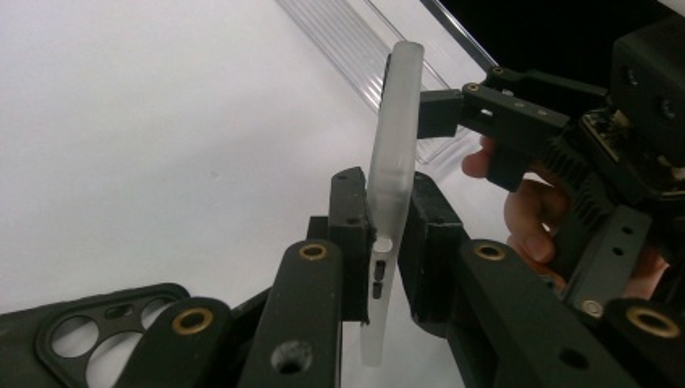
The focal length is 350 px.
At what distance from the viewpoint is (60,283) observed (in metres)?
0.18

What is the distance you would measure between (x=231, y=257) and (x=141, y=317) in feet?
0.19

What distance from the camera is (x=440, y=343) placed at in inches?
10.09

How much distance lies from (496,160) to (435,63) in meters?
0.29

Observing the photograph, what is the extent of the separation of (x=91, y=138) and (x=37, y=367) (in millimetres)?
129

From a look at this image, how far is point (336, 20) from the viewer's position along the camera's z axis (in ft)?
1.24

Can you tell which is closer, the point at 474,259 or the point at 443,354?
the point at 474,259

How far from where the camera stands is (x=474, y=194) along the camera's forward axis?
34.9 cm

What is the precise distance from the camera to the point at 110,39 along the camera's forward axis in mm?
251

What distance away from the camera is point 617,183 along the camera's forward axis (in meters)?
0.13

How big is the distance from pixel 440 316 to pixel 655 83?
0.379 feet

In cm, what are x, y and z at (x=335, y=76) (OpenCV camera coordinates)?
(-0.7, -11.3, 33.7)

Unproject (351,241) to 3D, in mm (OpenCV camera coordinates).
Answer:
(2, 11, 79)

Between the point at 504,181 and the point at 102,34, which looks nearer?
the point at 504,181

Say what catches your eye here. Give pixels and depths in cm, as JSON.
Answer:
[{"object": "black phone case", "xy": [97, 332], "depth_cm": 17.1}]

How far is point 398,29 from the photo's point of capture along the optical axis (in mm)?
425

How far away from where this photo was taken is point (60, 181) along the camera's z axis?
0.647 feet

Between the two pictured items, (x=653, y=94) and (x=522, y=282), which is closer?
(x=522, y=282)
